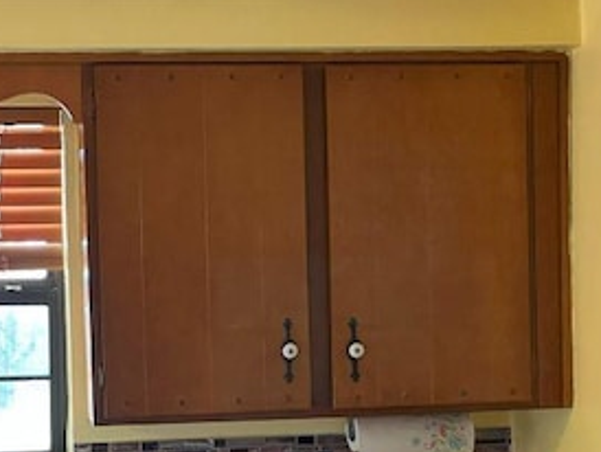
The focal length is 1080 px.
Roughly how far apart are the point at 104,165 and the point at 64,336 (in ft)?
1.63

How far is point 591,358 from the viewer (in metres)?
2.35

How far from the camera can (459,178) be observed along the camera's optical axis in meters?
2.40

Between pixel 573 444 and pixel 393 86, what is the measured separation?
86 centimetres

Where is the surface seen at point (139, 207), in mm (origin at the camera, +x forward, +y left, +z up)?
(2236, 334, 40)

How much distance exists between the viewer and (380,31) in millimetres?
2356

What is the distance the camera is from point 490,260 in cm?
240

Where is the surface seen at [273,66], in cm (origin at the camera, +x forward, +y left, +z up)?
(233, 6, 33)

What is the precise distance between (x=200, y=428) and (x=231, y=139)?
678 mm

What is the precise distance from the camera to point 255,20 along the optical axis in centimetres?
230

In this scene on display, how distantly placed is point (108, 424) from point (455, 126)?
97 cm

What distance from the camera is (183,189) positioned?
7.43 feet

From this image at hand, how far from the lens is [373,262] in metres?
2.34

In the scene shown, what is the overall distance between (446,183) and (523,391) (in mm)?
479

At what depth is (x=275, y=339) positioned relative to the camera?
228cm

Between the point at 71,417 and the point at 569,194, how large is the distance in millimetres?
1202

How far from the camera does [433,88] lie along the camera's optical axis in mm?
2404

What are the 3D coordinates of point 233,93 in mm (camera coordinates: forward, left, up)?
(2308, 143, 276)
